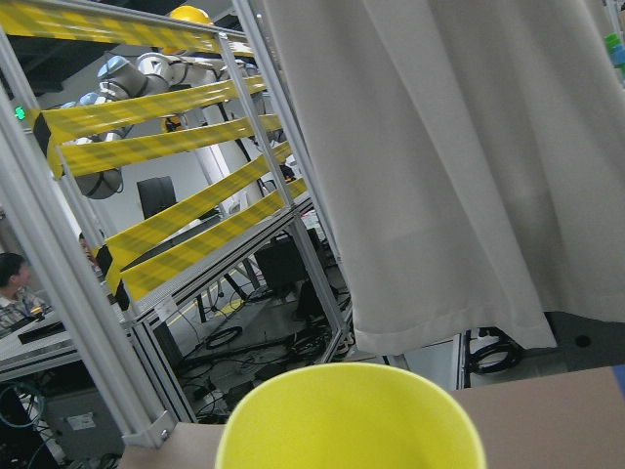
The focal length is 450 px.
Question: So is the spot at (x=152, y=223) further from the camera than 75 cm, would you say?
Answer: yes

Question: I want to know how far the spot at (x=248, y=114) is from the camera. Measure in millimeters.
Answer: ~2272 mm

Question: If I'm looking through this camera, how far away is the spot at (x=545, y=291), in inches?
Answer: ~35.0 in

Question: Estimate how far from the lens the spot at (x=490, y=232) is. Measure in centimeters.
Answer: ~76.9 cm

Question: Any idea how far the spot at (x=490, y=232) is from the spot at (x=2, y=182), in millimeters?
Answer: ~686 mm

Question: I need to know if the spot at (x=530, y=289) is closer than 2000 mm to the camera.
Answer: yes

